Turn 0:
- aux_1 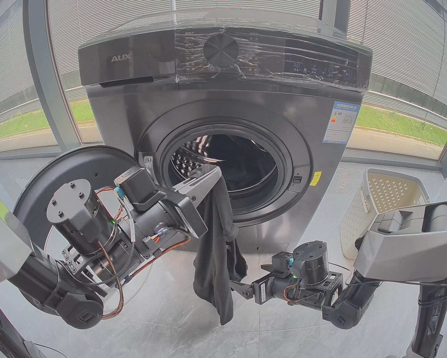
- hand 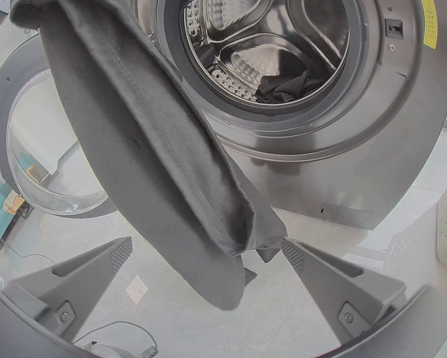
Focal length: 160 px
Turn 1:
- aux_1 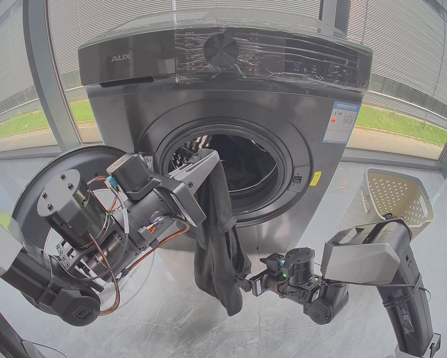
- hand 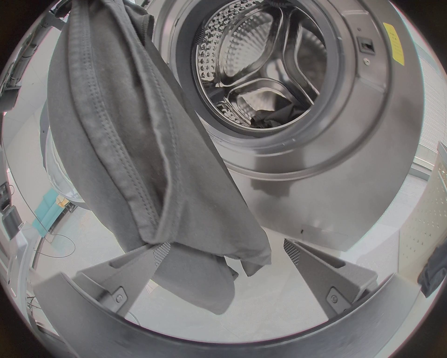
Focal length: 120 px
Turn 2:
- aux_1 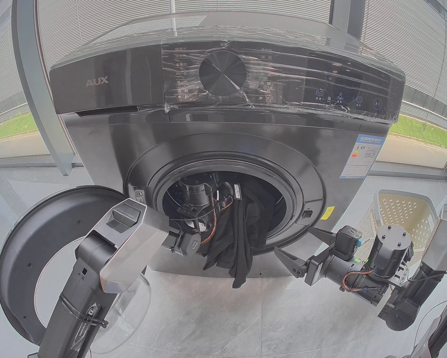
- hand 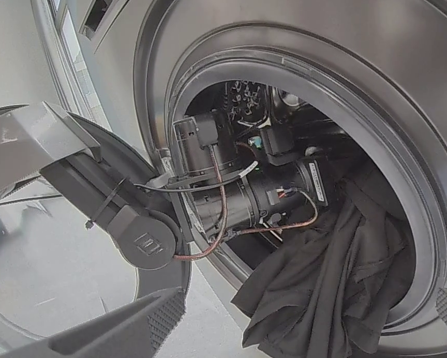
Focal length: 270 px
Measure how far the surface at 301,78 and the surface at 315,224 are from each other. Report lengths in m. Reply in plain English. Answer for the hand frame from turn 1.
Somewhere around 0.436 meters.
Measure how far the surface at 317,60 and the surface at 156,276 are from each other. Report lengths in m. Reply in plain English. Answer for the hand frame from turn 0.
Straight line: 0.820 meters.
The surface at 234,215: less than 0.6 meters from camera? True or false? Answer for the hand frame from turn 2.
true
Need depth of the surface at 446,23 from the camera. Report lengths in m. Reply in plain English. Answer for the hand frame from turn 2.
The camera is 0.073 meters from the surface at 446,23.
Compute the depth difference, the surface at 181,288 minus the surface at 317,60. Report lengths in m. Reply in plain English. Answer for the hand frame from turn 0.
By about 0.095 meters.
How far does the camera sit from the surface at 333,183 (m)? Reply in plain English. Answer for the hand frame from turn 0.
The surface at 333,183 sits about 0.299 meters away.
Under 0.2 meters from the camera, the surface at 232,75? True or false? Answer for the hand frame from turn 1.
false
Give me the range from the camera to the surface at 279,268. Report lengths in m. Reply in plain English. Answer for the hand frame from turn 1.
Its depth is about 0.278 meters.
